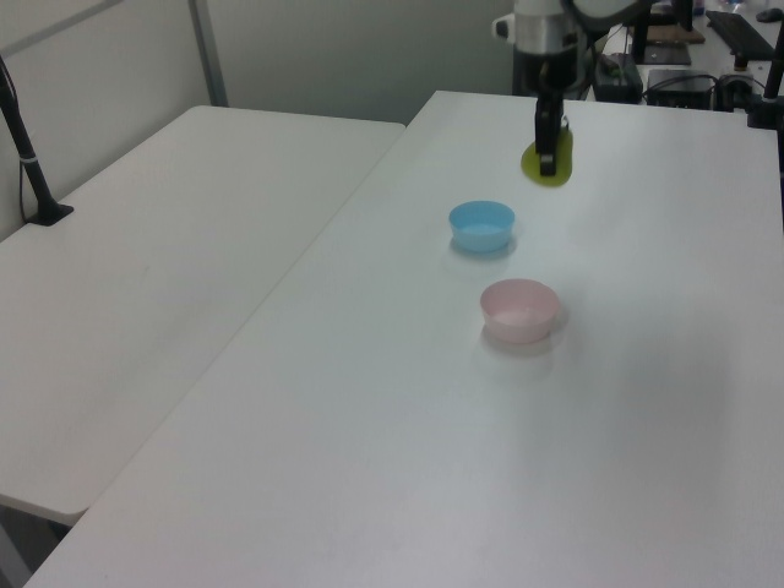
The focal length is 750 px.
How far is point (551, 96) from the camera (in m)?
1.003
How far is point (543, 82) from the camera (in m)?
0.994
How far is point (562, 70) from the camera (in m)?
0.985
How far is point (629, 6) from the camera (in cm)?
81.9
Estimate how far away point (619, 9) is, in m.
0.821
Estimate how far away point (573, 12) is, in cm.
84.5
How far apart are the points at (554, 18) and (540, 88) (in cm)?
9.5
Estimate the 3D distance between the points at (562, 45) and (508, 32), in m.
0.083
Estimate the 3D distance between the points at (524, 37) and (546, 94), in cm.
8.2
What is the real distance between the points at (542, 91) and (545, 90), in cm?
0.5
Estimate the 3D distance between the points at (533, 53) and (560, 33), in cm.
4.1
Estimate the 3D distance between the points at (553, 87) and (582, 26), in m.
0.137
